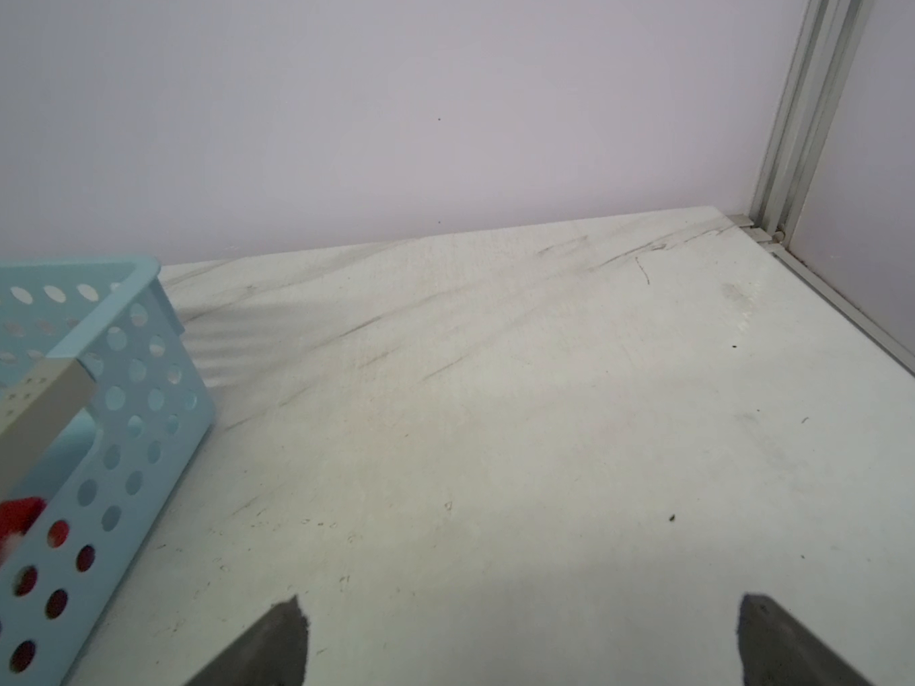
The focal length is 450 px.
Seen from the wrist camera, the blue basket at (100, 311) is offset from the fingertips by 15.1 centimetres left.
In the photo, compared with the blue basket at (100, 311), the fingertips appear lower.
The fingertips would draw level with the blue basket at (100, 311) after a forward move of 9.0 centimetres.
